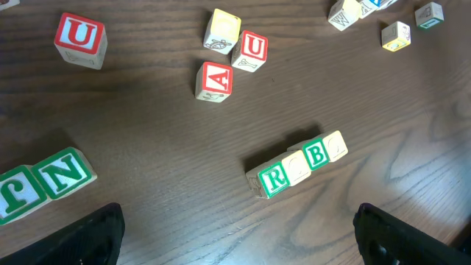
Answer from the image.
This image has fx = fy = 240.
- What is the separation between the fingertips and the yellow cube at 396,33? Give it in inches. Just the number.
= 16.3
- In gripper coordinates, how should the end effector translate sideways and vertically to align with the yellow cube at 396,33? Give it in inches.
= 9.7 right; 1.9 up
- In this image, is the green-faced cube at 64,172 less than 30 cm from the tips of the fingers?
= yes
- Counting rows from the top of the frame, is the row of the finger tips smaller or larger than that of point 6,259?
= smaller
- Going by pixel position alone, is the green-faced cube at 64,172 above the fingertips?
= yes
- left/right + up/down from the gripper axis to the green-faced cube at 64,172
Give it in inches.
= 5.0 left; 1.2 down
